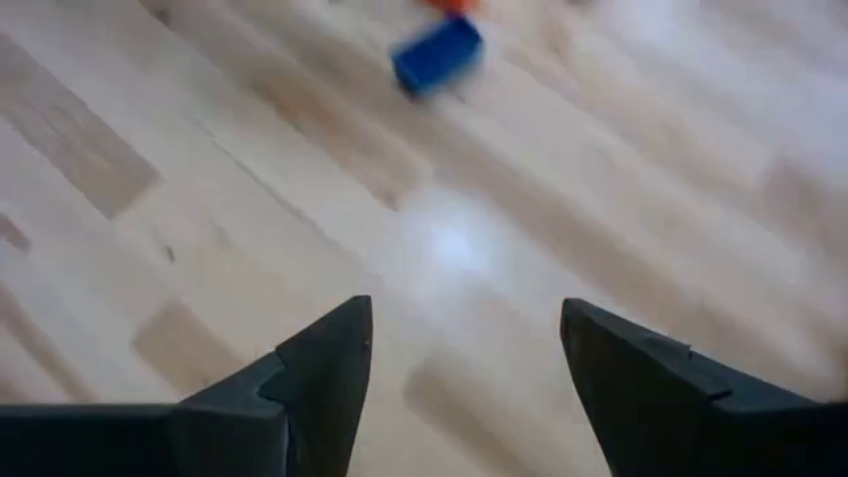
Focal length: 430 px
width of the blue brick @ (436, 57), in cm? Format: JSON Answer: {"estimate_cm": 3.8}
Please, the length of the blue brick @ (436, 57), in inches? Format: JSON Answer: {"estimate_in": 2.7}
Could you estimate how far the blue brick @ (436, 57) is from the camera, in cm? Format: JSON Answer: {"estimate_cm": 31.3}
